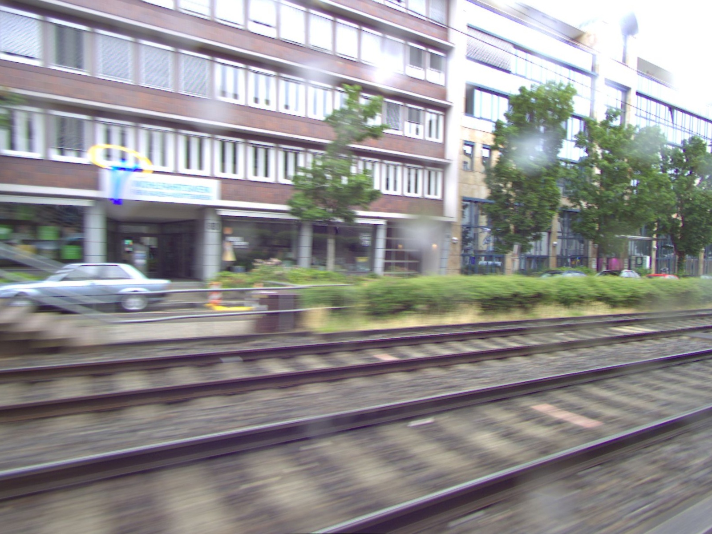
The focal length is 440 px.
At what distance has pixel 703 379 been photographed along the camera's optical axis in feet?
21.2

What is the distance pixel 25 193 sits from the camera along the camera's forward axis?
14921mm

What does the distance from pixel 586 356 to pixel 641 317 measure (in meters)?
7.19

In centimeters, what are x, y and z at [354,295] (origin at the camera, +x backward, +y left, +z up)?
(-980, 3, -60)

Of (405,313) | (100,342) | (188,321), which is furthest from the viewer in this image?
(405,313)

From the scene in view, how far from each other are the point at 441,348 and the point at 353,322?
1.94 metres

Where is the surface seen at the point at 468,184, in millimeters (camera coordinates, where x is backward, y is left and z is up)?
(-27632, -6991, 4982)

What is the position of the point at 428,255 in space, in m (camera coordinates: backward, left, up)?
(-27.41, -4.50, 0.67)

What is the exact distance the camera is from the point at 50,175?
52.0 ft

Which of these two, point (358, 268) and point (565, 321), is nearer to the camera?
point (565, 321)

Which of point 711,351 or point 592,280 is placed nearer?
point 711,351

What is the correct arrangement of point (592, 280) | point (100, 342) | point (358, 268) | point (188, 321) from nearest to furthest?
1. point (100, 342)
2. point (188, 321)
3. point (592, 280)
4. point (358, 268)

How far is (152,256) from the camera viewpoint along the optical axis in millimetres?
26889

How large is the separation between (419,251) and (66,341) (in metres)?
23.5

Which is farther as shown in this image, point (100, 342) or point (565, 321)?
point (565, 321)

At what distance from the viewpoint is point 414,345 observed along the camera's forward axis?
26.6ft

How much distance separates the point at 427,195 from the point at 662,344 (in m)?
17.9

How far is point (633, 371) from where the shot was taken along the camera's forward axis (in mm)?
6623

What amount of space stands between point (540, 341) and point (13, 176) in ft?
57.9

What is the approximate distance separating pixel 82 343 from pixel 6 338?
99 cm

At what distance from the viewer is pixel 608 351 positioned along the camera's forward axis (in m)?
7.93

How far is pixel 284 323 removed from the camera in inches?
328

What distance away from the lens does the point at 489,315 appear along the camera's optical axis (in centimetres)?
1124
